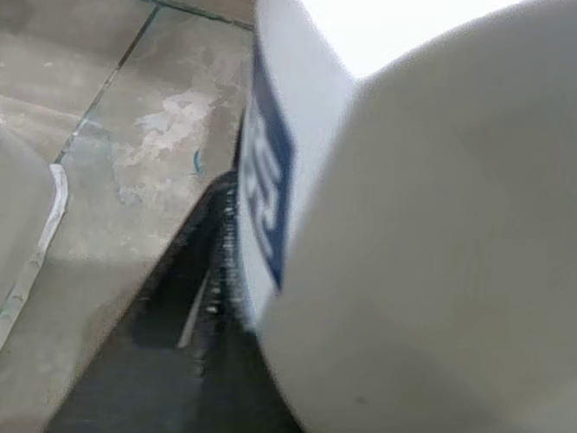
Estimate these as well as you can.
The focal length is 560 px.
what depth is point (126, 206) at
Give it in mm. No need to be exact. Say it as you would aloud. Three hundred twenty-one millimetres
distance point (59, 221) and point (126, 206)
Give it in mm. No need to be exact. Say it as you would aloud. Thirty-six millimetres
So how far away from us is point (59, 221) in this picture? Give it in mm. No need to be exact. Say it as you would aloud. Three hundred ten millimetres
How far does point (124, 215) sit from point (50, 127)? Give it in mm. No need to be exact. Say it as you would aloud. Seventy-seven millimetres
